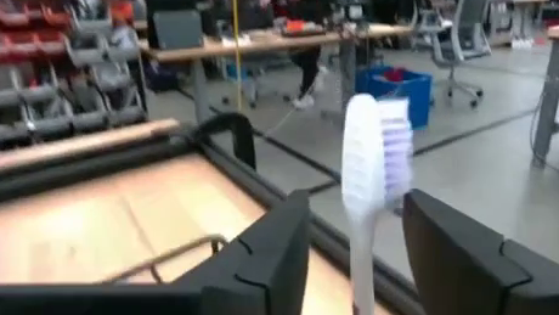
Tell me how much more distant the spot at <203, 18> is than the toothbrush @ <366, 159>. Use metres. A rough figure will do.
2.1 meters
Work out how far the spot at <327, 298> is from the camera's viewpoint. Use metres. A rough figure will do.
0.3 meters
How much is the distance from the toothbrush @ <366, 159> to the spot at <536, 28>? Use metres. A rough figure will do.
6.5 meters
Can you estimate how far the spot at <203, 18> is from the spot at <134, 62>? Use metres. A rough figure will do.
0.5 meters
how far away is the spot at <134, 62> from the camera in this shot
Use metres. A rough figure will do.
2.0 meters
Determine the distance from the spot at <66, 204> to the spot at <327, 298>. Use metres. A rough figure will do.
0.3 meters
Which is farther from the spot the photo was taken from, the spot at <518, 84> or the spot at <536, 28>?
the spot at <536, 28>
